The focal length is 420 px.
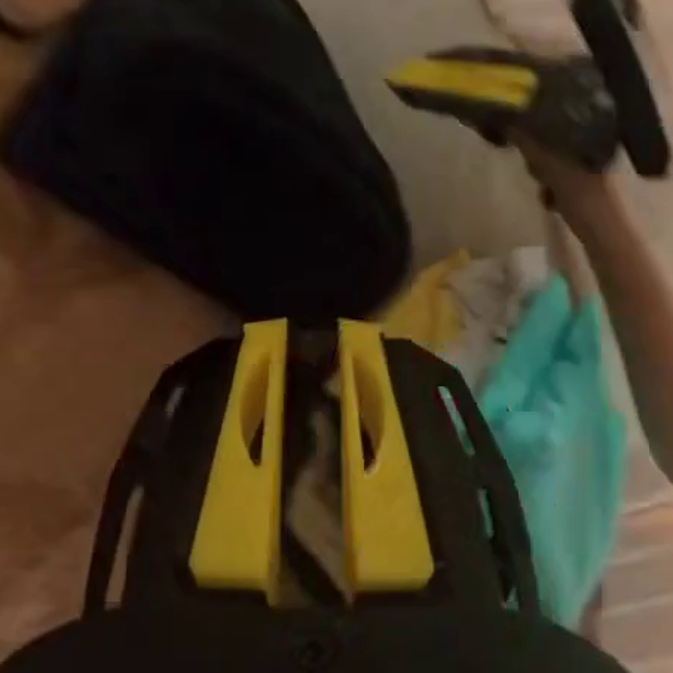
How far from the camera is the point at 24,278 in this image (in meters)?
0.16

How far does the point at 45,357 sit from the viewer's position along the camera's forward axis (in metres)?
0.17

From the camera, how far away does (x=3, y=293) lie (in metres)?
0.15

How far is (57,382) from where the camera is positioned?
0.565 ft

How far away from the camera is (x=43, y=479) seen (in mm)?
159

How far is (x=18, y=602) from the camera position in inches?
5.28

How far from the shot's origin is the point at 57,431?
169 mm

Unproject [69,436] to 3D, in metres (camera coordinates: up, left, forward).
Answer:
(-0.048, 0.127, 0.173)

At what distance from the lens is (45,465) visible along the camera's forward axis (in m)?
0.16

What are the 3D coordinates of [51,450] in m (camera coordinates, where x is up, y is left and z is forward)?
(-0.054, 0.132, 0.164)

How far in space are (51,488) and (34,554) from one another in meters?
0.03

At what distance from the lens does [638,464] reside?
465mm

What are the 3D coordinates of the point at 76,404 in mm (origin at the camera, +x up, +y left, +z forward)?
(-33, 125, 178)
